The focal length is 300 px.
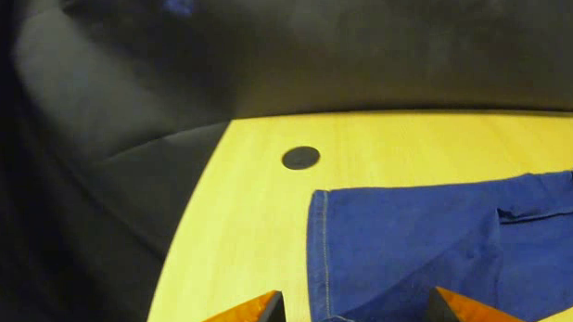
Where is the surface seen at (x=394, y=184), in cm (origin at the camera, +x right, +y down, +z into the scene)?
(13.4, 3.3, 35.1)

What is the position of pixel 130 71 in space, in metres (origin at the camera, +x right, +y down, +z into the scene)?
(-0.283, -0.174, 0.450)

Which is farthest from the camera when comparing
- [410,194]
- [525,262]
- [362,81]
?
[362,81]

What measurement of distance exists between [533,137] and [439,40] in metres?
0.26

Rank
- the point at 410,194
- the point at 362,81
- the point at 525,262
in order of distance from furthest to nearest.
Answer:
the point at 362,81, the point at 410,194, the point at 525,262

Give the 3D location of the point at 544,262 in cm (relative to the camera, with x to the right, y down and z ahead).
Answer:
(25.3, 11.7, 19.7)

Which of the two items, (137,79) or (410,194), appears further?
(137,79)

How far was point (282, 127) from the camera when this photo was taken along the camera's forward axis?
1.629 feet

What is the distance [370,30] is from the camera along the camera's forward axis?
1.247 feet

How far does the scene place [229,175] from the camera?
0.42 m

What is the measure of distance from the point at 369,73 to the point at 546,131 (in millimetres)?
362

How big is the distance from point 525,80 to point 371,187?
1.274 feet

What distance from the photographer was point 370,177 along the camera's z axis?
0.37 meters

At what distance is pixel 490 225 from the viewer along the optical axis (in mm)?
250

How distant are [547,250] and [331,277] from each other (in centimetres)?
23.5

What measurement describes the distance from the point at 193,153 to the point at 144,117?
13.1 cm

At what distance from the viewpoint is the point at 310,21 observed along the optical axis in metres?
0.38

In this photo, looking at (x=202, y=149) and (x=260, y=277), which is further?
(x=202, y=149)

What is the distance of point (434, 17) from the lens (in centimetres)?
34.6

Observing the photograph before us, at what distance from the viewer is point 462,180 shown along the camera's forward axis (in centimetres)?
33.4

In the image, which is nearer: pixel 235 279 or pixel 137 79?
pixel 235 279

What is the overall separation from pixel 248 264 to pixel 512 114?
54.3cm

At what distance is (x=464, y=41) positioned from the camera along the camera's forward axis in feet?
1.20
